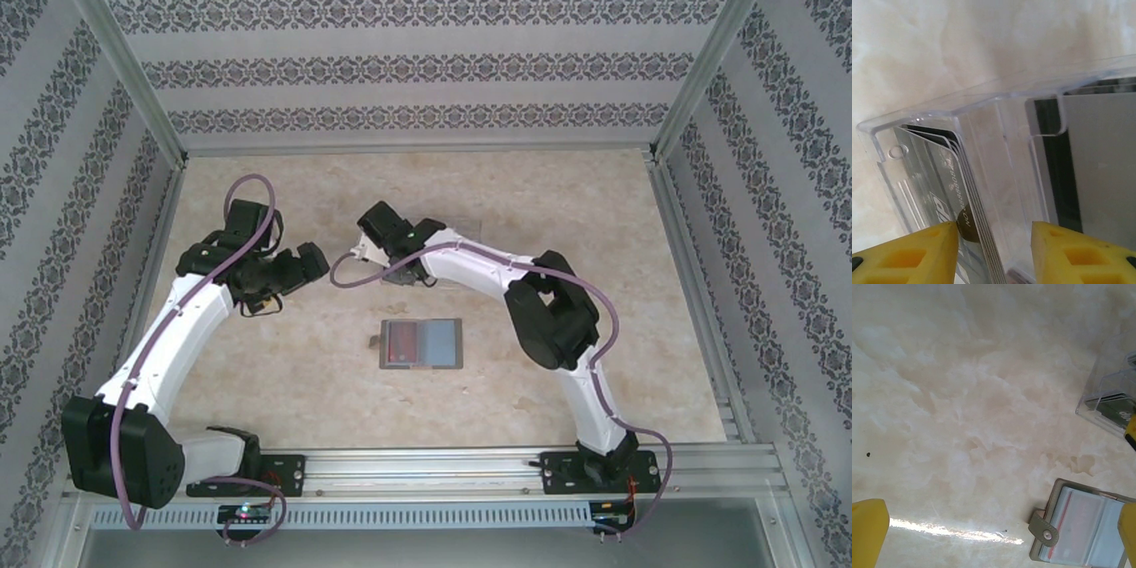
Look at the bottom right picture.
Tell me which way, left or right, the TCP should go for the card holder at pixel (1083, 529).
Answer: right
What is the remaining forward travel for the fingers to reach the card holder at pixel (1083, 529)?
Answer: 14.1 centimeters
